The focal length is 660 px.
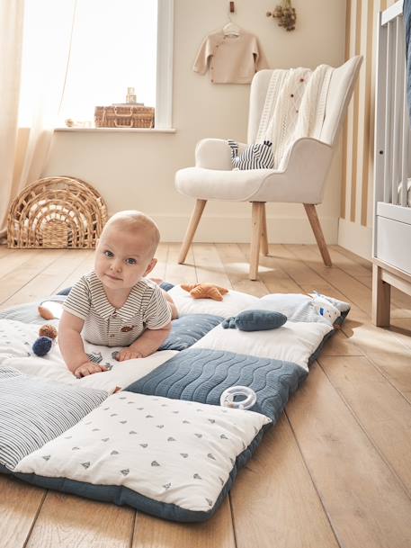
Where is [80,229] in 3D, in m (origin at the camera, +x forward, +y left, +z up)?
(3.67, 0.70, 0.25)

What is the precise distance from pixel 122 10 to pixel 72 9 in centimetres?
33

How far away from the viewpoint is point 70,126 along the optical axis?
4.02 metres

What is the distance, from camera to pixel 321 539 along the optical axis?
857 mm

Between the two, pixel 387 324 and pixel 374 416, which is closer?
pixel 374 416

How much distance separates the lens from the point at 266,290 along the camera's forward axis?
2578mm

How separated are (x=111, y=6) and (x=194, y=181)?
1647 millimetres

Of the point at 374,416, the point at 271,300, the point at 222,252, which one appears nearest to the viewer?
the point at 374,416

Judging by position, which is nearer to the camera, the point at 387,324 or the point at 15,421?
the point at 15,421

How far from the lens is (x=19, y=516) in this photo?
35.5 inches

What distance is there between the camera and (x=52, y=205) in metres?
3.70

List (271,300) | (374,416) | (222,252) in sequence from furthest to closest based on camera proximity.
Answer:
(222,252), (271,300), (374,416)

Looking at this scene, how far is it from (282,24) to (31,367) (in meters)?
3.09

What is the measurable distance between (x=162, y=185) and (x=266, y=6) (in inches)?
47.8

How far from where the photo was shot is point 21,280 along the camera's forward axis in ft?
8.75

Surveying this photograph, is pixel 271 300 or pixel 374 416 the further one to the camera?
pixel 271 300

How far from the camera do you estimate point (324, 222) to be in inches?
160

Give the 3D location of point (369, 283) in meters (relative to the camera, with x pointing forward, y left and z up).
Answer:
(2.72, -0.68, -0.04)

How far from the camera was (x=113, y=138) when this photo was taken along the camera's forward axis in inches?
157

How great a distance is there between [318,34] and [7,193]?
2.04 m

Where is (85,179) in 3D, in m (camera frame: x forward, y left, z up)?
(4.02, 0.73, 0.58)

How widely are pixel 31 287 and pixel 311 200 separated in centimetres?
130

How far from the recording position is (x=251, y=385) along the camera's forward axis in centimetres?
131
